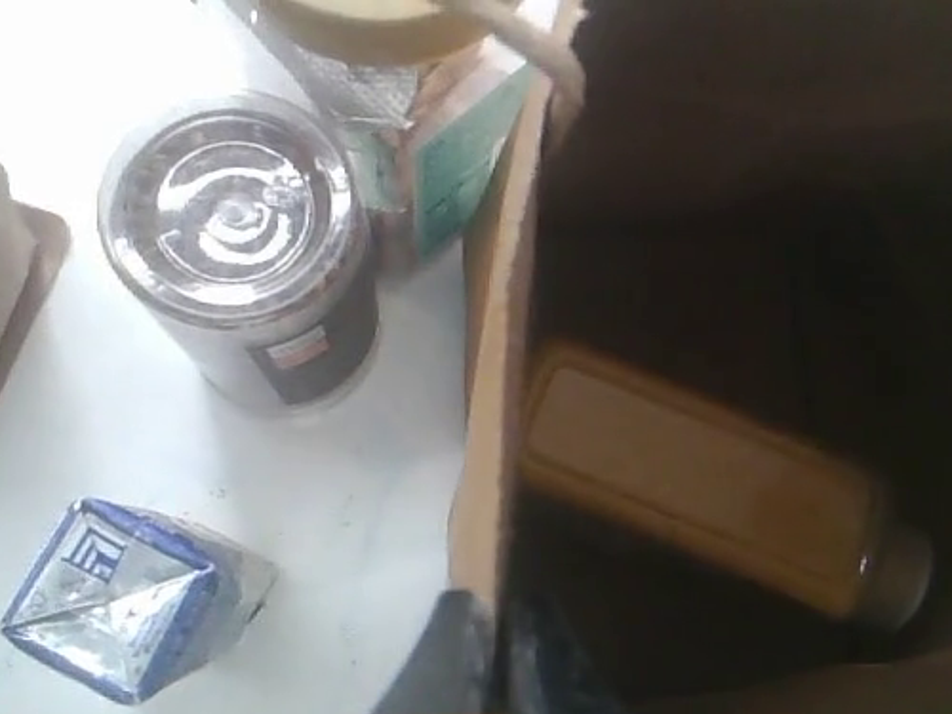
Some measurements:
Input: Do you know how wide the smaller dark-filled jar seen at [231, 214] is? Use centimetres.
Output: 6.8 cm
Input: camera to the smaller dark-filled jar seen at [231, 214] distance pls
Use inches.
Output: 10.7 in
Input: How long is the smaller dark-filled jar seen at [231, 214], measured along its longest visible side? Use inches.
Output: 4.4 in
